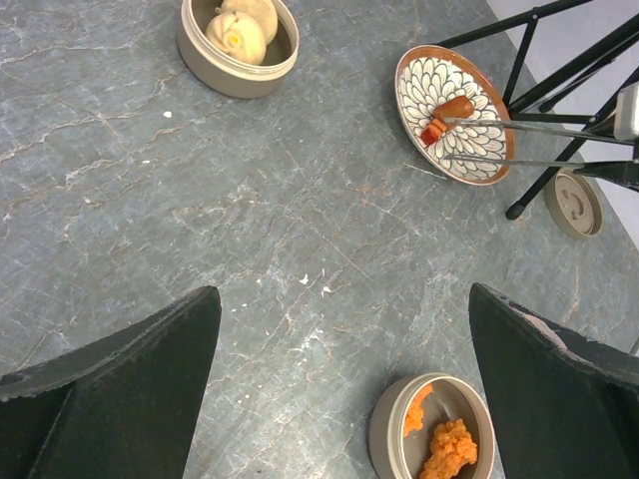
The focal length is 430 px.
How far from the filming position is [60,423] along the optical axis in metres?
0.069

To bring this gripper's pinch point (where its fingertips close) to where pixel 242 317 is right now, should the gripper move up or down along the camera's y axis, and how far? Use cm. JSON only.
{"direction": "down", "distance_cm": 5.0}

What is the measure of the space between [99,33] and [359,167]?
0.939 feet

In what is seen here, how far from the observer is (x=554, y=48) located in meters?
0.726

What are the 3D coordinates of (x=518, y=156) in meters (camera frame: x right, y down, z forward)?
(0.309, -0.129, 0.649)

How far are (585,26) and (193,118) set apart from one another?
65.9 centimetres

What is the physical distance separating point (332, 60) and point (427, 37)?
0.647 feet

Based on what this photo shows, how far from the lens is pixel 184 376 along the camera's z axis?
4.62 inches

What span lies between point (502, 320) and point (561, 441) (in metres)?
0.036

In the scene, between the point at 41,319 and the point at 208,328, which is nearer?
the point at 208,328

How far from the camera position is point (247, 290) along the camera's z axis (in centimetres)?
39.5

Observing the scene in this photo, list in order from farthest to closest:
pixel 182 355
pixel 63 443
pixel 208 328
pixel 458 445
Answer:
pixel 458 445 > pixel 208 328 > pixel 182 355 > pixel 63 443

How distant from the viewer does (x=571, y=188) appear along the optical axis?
2.216 feet

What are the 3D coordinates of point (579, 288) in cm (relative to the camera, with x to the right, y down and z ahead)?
(38.7, 7.4, 61.4)

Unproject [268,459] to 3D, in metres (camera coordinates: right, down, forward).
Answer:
(-0.042, 0.182, 0.357)

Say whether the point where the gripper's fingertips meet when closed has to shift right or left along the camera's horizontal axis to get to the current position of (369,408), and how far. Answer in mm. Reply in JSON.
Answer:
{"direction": "right", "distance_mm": 41}

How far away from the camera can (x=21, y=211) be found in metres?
0.339

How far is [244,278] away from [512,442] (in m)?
0.314

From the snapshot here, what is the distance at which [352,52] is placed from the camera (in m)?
0.554

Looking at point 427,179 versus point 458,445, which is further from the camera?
point 427,179

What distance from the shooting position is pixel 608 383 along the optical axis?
67mm

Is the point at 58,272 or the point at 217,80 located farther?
the point at 217,80

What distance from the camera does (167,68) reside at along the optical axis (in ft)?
1.413

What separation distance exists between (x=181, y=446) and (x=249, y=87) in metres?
0.379

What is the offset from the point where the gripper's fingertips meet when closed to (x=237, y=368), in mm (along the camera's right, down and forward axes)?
(-77, 91, 222)

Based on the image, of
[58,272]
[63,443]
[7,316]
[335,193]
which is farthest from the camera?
[335,193]

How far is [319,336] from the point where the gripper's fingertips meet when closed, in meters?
0.273
